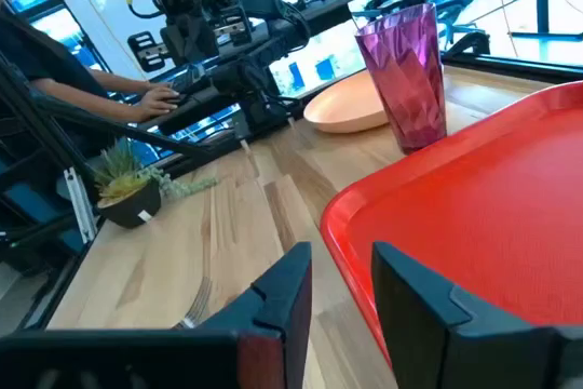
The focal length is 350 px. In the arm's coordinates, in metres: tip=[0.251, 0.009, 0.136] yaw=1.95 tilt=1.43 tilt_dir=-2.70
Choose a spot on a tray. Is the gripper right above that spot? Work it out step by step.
Tray: at (513, 205)
Going straight down, the gripper lands: below the picture
Gap right in the picture: about 0.122 m
Gap up in the picture: about 0.181 m
Picture right, in the arm's axes = (cos(yaw), sin(yaw)) = (cos(1.95), sin(1.95)) = (-0.370, 0.929)
Picture up, in the arm's axes = (-sin(yaw), cos(yaw)) = (-0.929, -0.370)
Move = gap right * picture right + gap up * picture up = 0.122 * (-0.370, 0.929) + 0.181 * (-0.929, -0.370) = (-0.213, 0.046) m
Target = tip + move = (0.251, 0.009) + (-0.213, 0.046) = (0.038, 0.055) m
Distance to move = sqrt((-0.213)^2 + 0.046^2) = 0.218 m
Lined up (within 0.02 m)? 0.218 >= 0.02, so no
